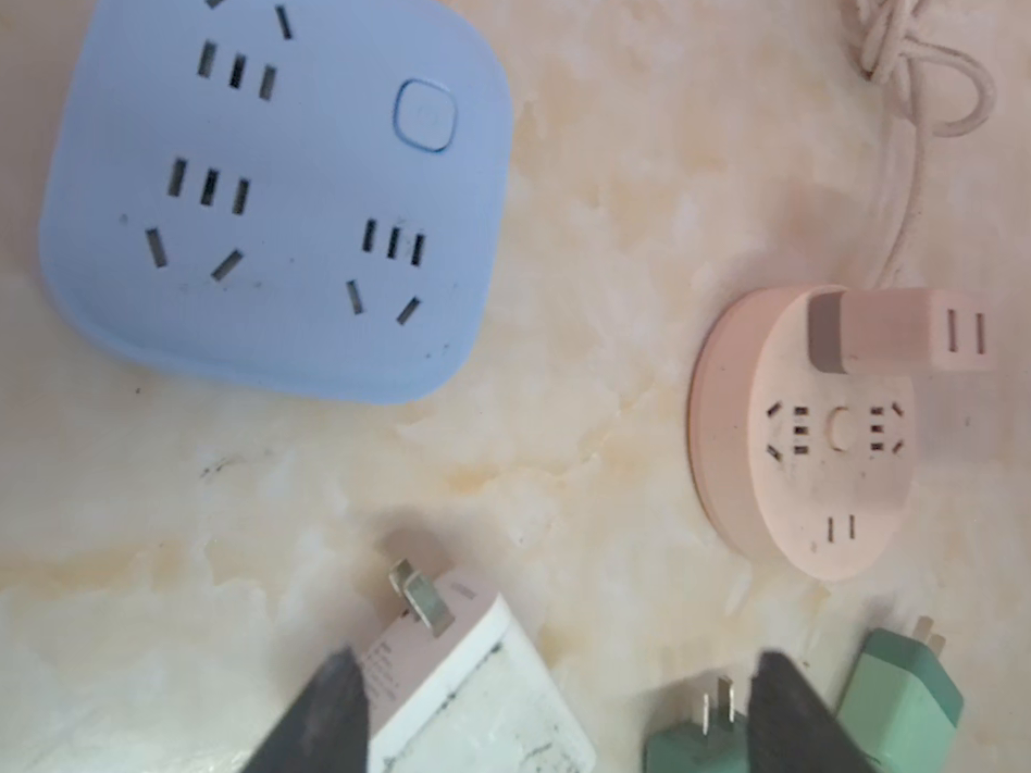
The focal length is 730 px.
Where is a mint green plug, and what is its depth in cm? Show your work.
Position in the image: (902, 702)
Edge pixels: (848, 683), (956, 725)
Apparent size = √((956 − 848)² + (725 − 683)²) = 116 px
Physical size ≈ 4.5 cm
Distance from the camera = focal length × physical size / apparent size = 730 × 4.5 / 116 = 28.3 cm
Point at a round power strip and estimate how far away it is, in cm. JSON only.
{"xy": [800, 453], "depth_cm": 25.4}
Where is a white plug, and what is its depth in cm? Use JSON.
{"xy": [482, 752], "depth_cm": 17.8}
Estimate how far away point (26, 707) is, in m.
0.154
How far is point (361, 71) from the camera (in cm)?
17.4
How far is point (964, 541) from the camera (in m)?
0.359
